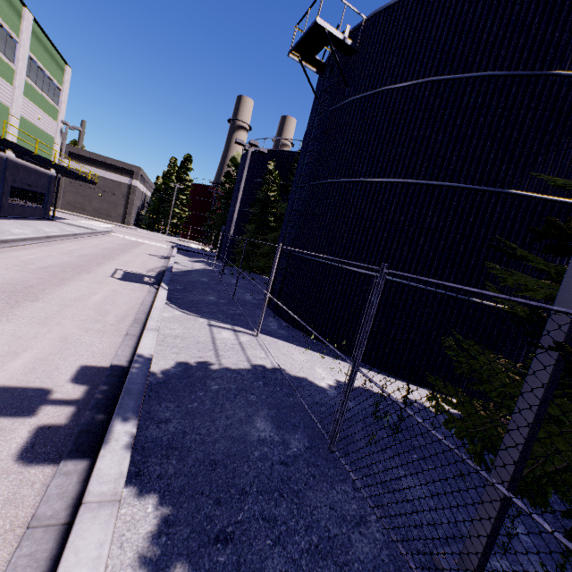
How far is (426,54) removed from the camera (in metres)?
8.95

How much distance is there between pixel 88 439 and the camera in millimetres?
3775

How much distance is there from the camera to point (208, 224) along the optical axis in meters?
39.3

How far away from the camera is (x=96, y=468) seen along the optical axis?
3.14 meters

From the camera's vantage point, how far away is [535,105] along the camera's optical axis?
7.61 meters

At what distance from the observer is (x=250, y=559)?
2.99 m

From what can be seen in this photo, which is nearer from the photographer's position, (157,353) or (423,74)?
(157,353)

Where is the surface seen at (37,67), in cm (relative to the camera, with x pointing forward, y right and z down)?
(2366, -2051, -1807)

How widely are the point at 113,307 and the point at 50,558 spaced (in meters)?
7.69

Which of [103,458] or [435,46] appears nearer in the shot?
[103,458]

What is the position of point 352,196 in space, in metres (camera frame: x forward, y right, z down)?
(10.31, 2.40, -3.24)

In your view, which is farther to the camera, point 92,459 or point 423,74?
point 423,74

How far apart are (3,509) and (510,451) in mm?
5088

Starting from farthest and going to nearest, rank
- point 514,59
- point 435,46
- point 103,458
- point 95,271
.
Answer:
point 95,271, point 435,46, point 514,59, point 103,458

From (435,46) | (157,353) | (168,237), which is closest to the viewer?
(157,353)

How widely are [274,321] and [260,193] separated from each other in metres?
16.9

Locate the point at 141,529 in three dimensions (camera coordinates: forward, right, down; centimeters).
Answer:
(311, -157, 265)

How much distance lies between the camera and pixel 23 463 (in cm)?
330

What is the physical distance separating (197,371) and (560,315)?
6.40 metres

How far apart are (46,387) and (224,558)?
152 inches

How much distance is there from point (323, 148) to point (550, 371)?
11359 mm

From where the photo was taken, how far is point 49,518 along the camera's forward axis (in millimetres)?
2746

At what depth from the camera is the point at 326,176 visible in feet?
37.8
